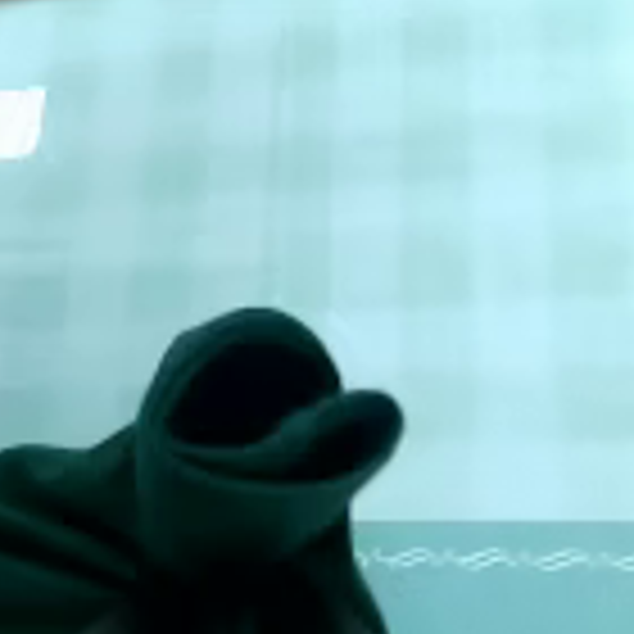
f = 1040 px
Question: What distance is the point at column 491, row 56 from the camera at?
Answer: approximately 60.3cm

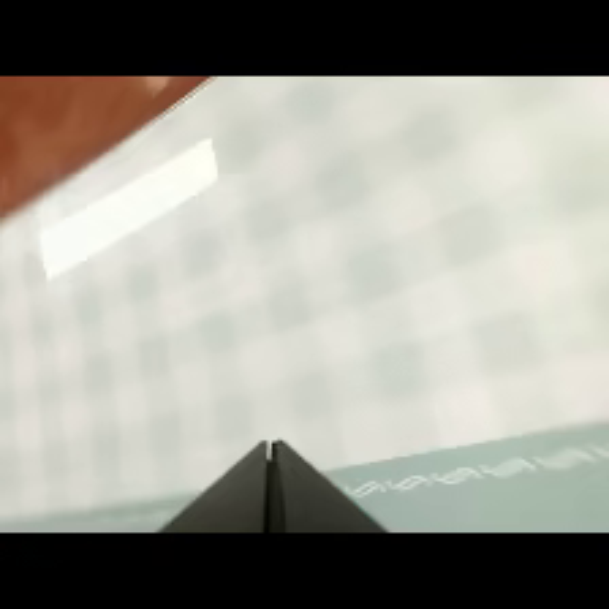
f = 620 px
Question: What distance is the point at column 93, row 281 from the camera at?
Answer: approximately 63.4cm

